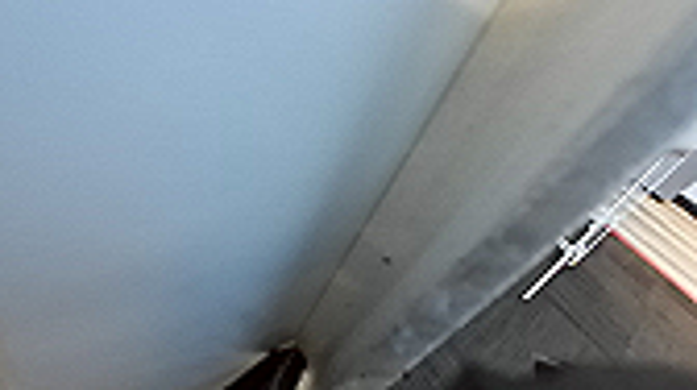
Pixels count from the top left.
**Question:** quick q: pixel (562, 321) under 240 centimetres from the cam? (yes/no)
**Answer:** yes

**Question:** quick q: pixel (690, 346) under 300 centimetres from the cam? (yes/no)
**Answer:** yes

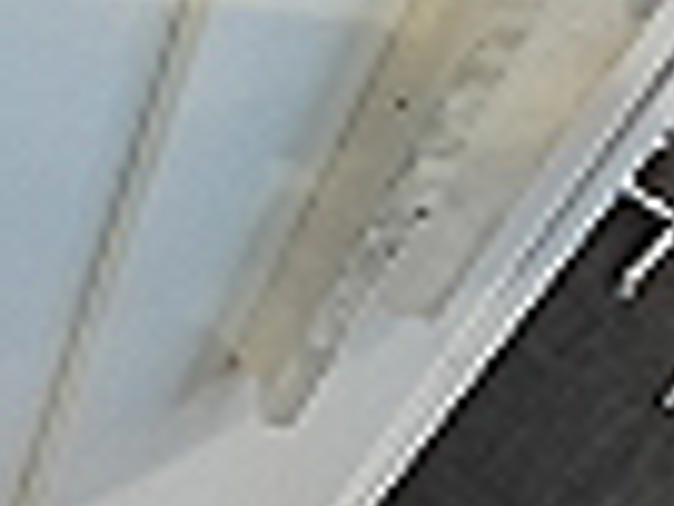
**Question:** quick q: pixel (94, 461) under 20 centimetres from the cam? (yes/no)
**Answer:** no

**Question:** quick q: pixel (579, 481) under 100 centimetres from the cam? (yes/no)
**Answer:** no

